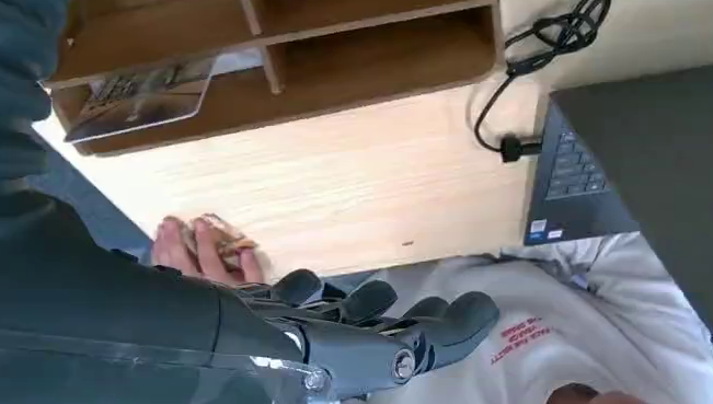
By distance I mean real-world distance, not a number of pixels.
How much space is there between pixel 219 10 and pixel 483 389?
1.973 ft

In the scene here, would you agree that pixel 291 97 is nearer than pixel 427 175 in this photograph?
Yes

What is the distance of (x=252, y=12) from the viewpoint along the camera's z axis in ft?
0.634

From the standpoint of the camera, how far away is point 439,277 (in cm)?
79.1

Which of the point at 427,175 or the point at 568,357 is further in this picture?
the point at 568,357

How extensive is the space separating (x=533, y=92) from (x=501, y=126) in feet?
0.146

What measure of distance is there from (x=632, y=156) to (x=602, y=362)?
43.7cm

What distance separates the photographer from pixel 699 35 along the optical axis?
35.0 cm

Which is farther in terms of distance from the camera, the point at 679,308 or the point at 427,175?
the point at 679,308

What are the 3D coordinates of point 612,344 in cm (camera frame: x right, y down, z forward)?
(35.5, 19.7, 64.9)

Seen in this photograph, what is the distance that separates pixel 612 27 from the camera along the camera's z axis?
0.341 meters

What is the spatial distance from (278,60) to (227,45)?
0.026m

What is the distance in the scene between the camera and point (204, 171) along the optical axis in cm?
45.1

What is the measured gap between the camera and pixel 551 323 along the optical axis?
683 millimetres

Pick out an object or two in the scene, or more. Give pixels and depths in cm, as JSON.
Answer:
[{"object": "tray", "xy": [364, 44], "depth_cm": 22.9}, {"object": "card", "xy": [139, 99], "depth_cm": 18.9}]

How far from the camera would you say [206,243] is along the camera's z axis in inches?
21.22

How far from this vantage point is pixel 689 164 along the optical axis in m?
0.290

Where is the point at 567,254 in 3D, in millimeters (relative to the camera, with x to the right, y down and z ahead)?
(337, 84, 747)
